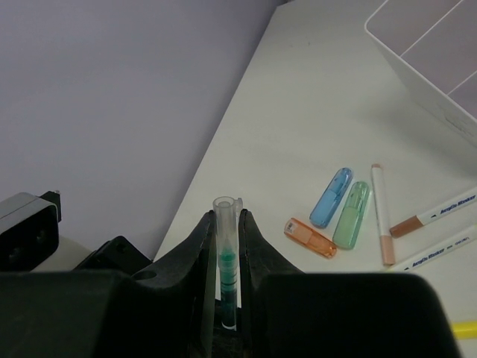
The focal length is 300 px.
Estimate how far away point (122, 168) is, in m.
0.627
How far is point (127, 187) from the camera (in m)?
0.643
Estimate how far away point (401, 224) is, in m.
0.313
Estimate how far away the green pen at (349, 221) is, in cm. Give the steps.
Physical span ≈ 8.6 cm
Endpoints: (341, 248), (362, 181)
Span in the image = sqrt((362 - 341)^2 + (248 - 181)^2) = 70 px
Distance = focal length * physical span / span in the image = 300 * 8.6 / 70 = 36.9 cm
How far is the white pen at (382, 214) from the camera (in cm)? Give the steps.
Physical span ≈ 12.2 cm
Endpoints: (375, 163), (389, 264)
Span in the image = sqrt((389 - 375)^2 + (264 - 163)^2) = 102 px
Distance = focal length * physical span / span in the image = 300 * 12.2 / 102 = 35.9 cm
